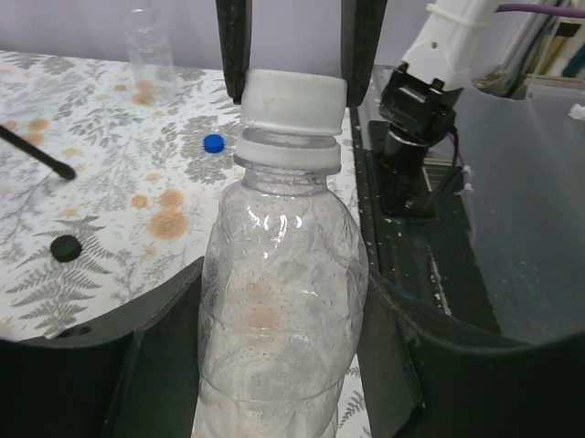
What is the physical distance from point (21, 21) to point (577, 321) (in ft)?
3.219

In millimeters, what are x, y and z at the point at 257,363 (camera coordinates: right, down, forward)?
(-8, 40, 102)

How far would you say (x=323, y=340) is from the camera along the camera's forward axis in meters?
0.102

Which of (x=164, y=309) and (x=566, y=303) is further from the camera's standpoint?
(x=566, y=303)

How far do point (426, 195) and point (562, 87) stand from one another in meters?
0.498

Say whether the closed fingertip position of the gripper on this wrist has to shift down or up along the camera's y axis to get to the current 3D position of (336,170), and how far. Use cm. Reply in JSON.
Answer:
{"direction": "up", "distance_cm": 3.3}

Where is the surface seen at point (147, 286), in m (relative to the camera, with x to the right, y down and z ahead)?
(-0.146, 0.068, 0.378)

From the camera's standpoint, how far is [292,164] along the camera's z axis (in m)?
0.094

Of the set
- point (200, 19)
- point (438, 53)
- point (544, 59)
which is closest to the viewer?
point (438, 53)

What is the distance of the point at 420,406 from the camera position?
0.069 m

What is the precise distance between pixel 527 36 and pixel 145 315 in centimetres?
78.3

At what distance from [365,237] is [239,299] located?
0.361m

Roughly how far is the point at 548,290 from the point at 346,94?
1.460ft

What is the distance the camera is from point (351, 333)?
10.8cm

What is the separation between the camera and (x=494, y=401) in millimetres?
50

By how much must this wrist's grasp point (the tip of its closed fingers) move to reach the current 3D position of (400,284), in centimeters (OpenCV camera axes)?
(13.2, 5.2, 25.6)

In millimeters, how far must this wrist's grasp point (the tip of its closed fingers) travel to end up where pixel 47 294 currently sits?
328

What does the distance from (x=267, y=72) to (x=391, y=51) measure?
0.702m

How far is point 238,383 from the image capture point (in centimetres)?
10.4

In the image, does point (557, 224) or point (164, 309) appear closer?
point (164, 309)

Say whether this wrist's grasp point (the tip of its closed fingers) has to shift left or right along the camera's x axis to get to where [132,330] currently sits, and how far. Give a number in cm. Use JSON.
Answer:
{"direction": "left", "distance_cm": 3.0}

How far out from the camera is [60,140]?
1.680 ft

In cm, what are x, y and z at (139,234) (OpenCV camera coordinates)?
(-17.1, 1.4, 41.9)

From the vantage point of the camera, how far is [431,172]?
52.6cm

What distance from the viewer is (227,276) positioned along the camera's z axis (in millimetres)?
102

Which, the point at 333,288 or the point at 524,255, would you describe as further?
the point at 524,255

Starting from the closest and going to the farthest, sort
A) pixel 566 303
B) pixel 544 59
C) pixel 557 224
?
1. pixel 566 303
2. pixel 557 224
3. pixel 544 59
